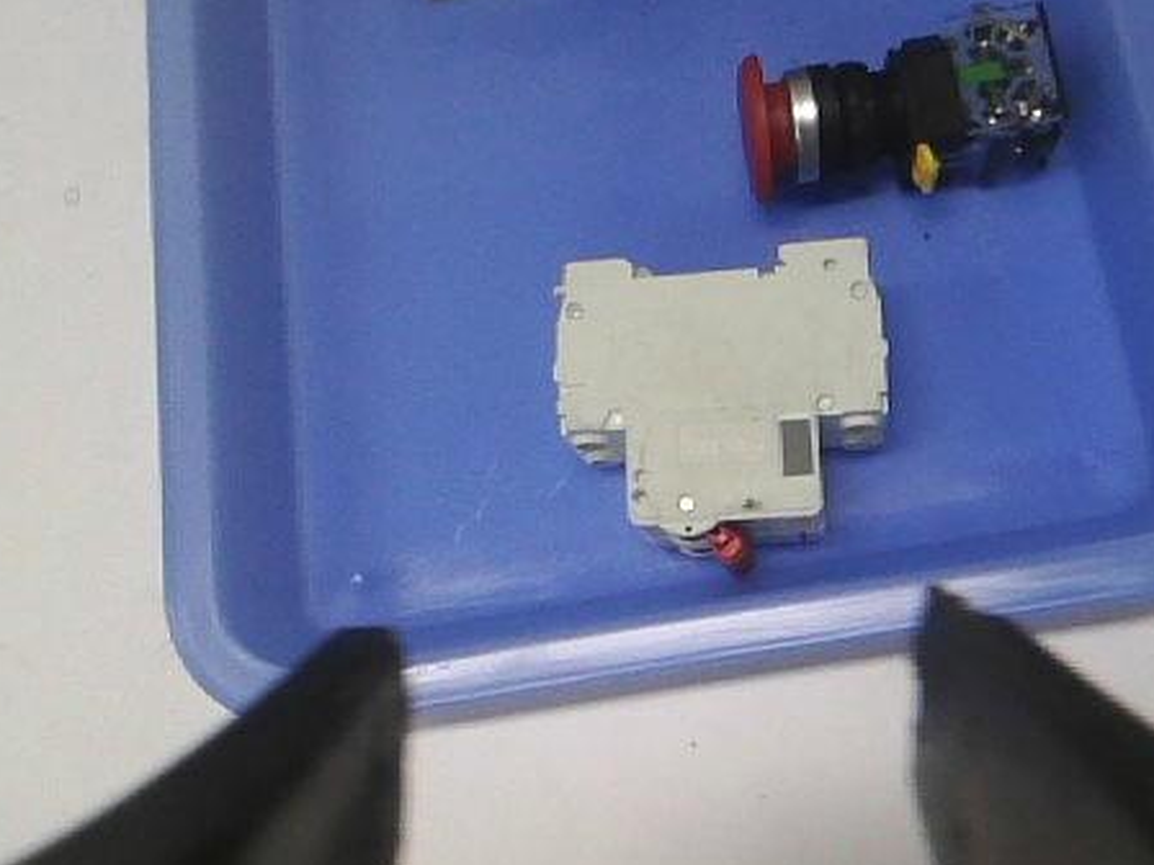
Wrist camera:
Locate a scale with one point. no scale visible
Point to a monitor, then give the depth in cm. monitor not visible
Give a pixel on the button, and its distance along the optical axis in cm. [892, 109], 31.2 centimetres
How much is the width of the white block? [cm] Number only. 7.5
